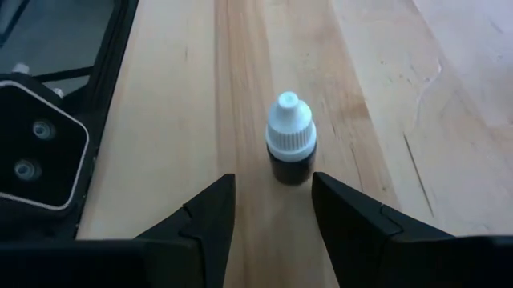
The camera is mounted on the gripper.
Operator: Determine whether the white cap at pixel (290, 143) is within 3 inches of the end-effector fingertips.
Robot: yes
